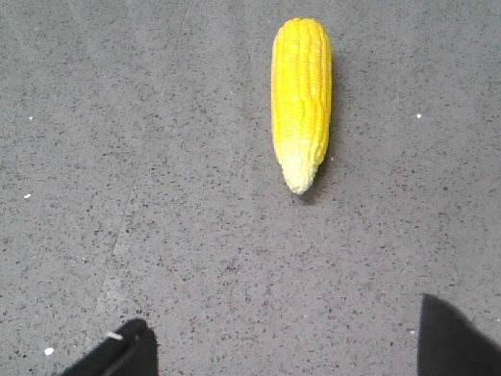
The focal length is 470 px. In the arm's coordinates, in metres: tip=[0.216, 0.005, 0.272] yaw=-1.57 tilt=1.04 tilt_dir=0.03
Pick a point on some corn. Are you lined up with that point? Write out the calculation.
Corn: at (302, 48)
Spot straight below the gripper: below the image
Gap right in the image ≈ 0.008 m
Gap up in the image ≈ 0.303 m
Image right, in the arm's axes = (cos(yaw), sin(yaw)) = (cos(-1.57), sin(-1.57)) = (0.001, -1.000)
Image up, in the arm's axes = (-sin(yaw), cos(yaw)) = (1.000, 0.001)
Move = gap right * image right + gap up * image up = 0.008 * (0.001, -1.000) + 0.303 * (1.000, 0.001) = (0.303, -0.008) m
New position = tip + move = (0.216, 0.005) + (0.303, -0.008) = (0.519, -0.003) m
Distance to move = sqrt(0.303^2 + (-0.008)^2) = 0.303 m
Lined up (within 0.02 m)? 0.303 >= 0.02, so no
